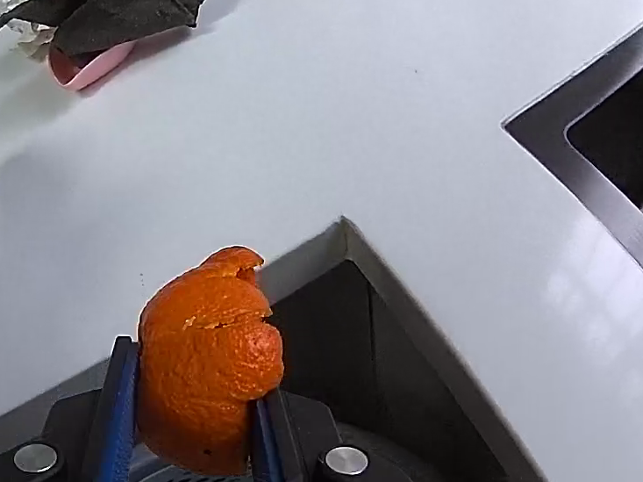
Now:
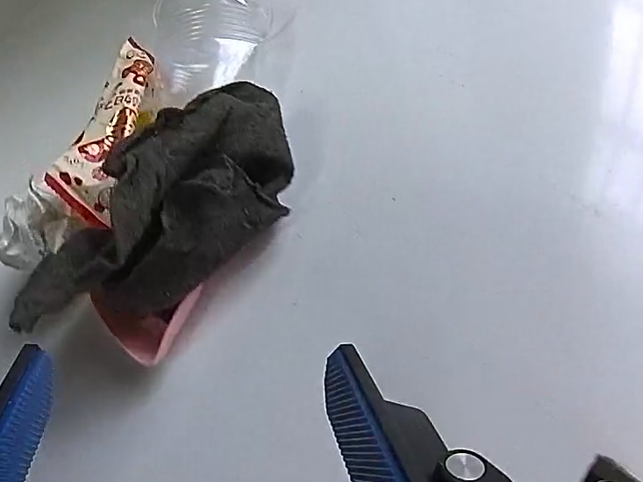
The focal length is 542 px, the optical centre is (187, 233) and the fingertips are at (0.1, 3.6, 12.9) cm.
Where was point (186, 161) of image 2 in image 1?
out of view
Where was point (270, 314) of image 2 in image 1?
[156, 80]
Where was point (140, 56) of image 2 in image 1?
out of view
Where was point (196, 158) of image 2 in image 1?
out of view
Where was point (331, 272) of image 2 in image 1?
[209, 67]
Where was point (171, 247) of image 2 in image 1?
[102, 6]
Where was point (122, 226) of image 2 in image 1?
out of view
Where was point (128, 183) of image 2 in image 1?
out of view
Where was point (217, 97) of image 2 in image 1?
out of view
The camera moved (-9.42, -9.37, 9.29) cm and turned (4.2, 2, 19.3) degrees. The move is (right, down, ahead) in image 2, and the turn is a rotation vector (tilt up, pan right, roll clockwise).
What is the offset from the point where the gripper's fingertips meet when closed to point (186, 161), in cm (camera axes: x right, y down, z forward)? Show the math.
Same point in image 1: out of view, so can't triangulate
Depth ≈ 20.6 cm
Right of the camera = (x − centre x) × depth / focal length = (186 − 187) × 20.6 / 542 = 0.0 cm
Down from the camera = (y − centre y) × depth / focal length = (161 − 233) × 20.6 / 542 = -2.7 cm
From the fingertips = (right, down, depth) − fingertips = (0.0, -2.7, 20.6) − (0.1, 3.6, 12.9) = (-0.1, -6.3, 7.7) cm
If I closed now, would that point be between the fingertips? no
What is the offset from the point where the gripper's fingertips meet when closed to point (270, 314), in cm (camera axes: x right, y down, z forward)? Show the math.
Same point in image 1: (156, 80)
Lens distortion: small
Corrected for the turn = (156, 80) rotated by (-4.2, -2, -19.3) degrees = (96, 142)
Parallax in x = 96 − 270 = -174 px
Pixels from centre = 96 − 187 = -91 px
Depth = (focal length × move right − pixels from centre × move ahead) / parallax = (542 × (-9.42) − (-91) × 9.29) / (-174) = (-5105.64 − (-845.39)) / (-174) = -4260.25 / (-174) = 24.5 cm
Right of the camera = (x − centre x) × depth / focal length = (270 − 187) × 24.5 / 542 = 3.8 cm
Down from the camera = (y − centre y) × depth / focal length = (314 − 233) × 24.5 / 542 = 3.7 cm
From the fingertips = (right, down, depth) − fingertips = (3.8, 3.7, 24.5) − (0.1, 3.6, 12.9) = (3.7, 0.1, 11.6) cm
If I closed now, would that point be between the fingertips? no
